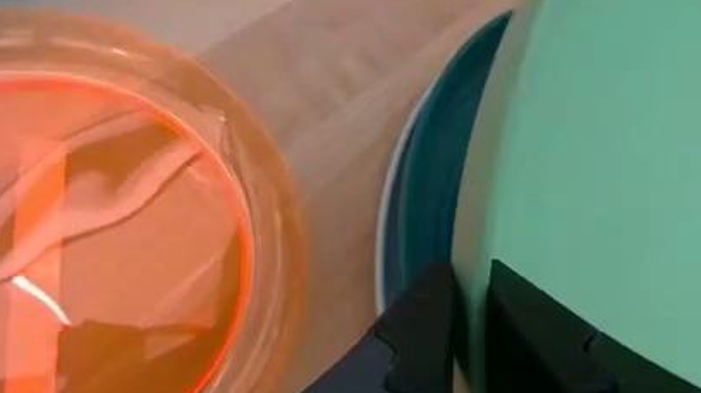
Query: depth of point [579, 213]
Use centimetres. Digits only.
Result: 10.5
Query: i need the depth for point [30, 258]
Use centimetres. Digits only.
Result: 17.3
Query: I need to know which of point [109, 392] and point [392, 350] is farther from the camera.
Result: point [109, 392]
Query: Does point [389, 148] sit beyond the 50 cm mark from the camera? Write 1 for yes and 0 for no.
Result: 0
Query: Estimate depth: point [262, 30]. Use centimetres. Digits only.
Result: 22.2
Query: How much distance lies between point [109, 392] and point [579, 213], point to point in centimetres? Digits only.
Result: 14.5
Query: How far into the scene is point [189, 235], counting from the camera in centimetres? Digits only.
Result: 19.2
